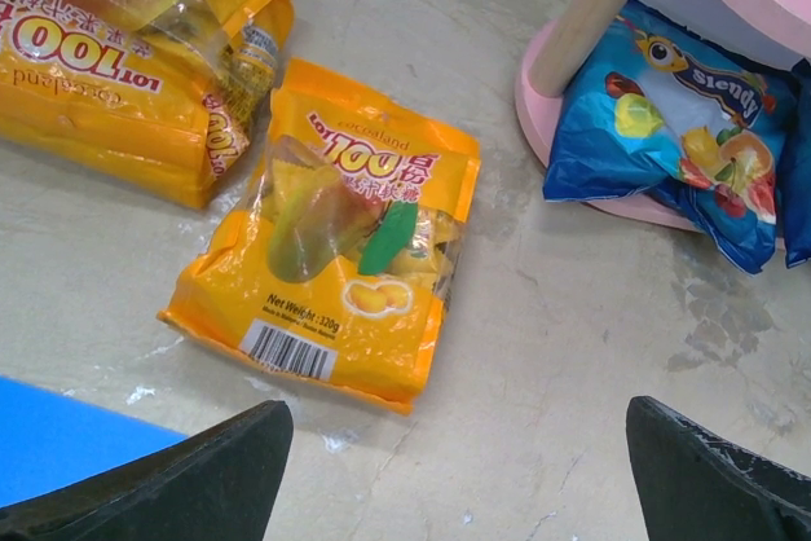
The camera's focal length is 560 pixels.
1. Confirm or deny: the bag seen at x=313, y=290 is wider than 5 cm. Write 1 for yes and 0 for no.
1
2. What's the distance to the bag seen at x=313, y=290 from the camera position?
That's 27.1 cm.
